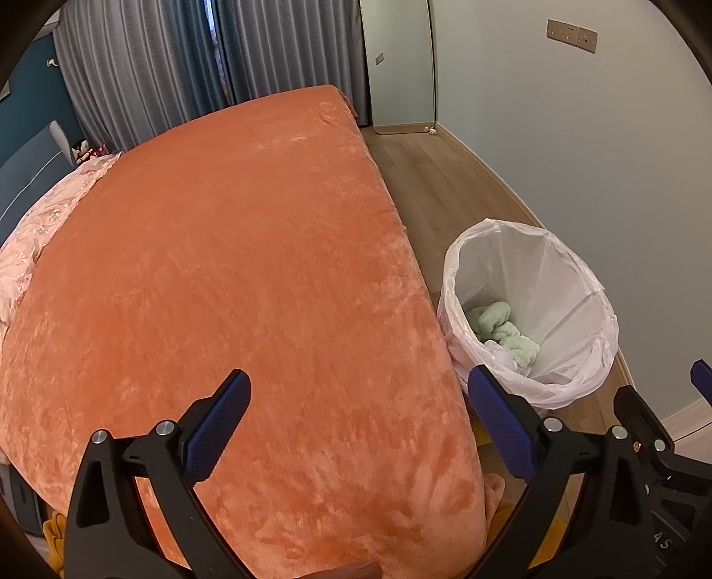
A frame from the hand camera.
**Now determine: the point at <145, 204> or the point at <190, 246>, which is farther from the camera? Tell me briefly.**
The point at <145, 204>.

**How far is the point at <402, 166> located from the point at <190, 246>? Tell me briefly.**
About 1342 mm.

**Ranking the point at <414, 161> and the point at <431, 243> by distance from the camera, which comes out farther? Answer in a sentence.**
I'd go with the point at <414, 161>.

**Between the point at <431, 243> and the point at <414, 161>, how far is it? Answer in a sentence.**
It comes to 734 mm.

**Tell me the distance between the point at <320, 59> and the point at <145, 204>. Tell me briefly.**
About 1560 mm.

